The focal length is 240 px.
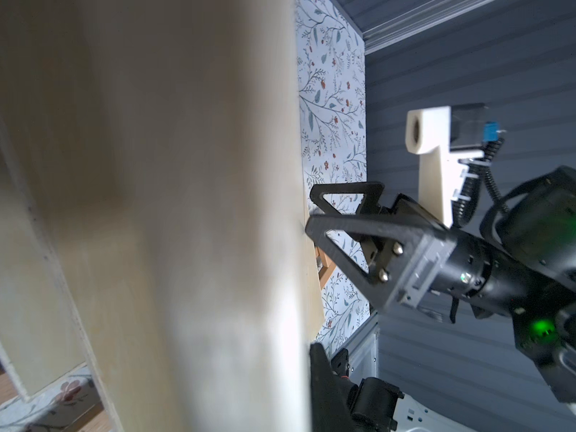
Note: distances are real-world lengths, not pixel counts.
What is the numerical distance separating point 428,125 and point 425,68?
563mm

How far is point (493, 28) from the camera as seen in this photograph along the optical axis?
507 millimetres

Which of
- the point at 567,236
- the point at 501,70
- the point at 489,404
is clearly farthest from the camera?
the point at 489,404

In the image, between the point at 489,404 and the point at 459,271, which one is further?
the point at 489,404

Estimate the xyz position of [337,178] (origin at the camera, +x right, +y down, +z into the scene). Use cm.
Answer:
(10.9, -7.7, 52.6)

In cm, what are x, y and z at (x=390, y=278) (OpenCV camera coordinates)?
(7.1, 4.1, 16.7)

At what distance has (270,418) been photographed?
0.061 meters

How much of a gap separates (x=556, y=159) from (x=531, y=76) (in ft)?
0.542

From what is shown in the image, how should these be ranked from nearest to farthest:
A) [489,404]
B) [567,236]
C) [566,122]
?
[567,236] → [566,122] → [489,404]

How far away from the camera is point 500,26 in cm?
49.9

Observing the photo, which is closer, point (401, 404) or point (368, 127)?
point (401, 404)

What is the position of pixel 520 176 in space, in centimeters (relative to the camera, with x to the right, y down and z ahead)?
(49.1, -7.9, 49.4)

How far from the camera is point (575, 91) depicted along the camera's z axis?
437mm

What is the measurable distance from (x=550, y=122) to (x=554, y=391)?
511mm

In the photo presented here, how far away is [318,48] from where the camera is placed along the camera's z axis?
1.516 feet

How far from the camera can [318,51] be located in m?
0.462

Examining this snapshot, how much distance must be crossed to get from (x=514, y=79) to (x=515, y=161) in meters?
0.160

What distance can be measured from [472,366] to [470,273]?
0.571 m

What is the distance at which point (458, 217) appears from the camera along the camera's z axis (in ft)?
0.653

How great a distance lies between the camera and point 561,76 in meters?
0.447

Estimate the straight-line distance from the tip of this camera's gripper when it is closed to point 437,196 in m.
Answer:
0.161

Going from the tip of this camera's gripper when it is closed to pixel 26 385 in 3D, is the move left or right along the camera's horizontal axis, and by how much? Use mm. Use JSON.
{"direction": "left", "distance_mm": 163}

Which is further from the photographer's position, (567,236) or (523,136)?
(523,136)

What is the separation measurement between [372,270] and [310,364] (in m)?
0.123

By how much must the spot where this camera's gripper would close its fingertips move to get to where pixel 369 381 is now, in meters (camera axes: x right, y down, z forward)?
(0.144, 0.228, 0.337)

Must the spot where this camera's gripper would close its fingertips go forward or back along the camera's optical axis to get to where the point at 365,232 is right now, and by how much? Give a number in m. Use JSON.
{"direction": "forward", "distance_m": 0.070}

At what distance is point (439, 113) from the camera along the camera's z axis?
17.2 cm
